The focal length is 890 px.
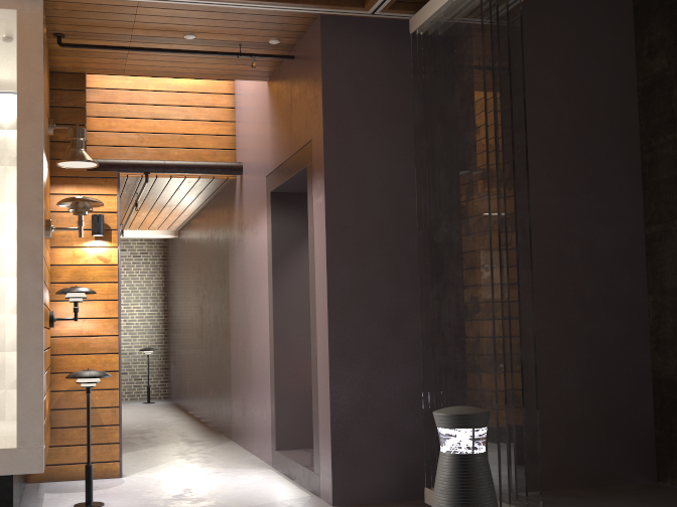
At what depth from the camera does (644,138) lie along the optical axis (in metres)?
6.21

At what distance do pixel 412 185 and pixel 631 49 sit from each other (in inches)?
75.4

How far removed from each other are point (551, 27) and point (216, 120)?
3.49 meters

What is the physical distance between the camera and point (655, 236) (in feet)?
20.0

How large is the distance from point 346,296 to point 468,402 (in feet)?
3.71

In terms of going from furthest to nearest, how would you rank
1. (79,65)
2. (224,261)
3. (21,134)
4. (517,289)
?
(224,261), (79,65), (21,134), (517,289)

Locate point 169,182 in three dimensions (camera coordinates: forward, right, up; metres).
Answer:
(8.53, -1.63, 0.68)

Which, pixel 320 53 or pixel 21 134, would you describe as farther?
pixel 320 53

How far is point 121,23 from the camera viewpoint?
5683 mm

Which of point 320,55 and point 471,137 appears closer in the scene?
point 471,137

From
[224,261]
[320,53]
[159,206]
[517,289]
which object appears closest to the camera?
[517,289]

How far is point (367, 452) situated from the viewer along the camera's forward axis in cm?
550

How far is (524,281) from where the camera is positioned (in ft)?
15.3

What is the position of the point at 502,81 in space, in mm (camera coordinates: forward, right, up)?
(4746, 856, 901)

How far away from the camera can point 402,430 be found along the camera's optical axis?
18.3 feet

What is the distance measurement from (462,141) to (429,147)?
1.50 feet

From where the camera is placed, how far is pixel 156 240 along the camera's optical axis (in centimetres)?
1455

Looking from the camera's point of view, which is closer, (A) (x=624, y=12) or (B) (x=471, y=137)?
(B) (x=471, y=137)

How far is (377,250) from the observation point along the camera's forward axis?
5.63m

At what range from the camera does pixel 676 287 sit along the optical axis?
19.3ft

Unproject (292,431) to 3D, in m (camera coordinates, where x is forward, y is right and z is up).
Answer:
(6.93, -0.36, -1.39)

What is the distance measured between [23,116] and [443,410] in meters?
2.81

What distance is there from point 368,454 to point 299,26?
2.79m
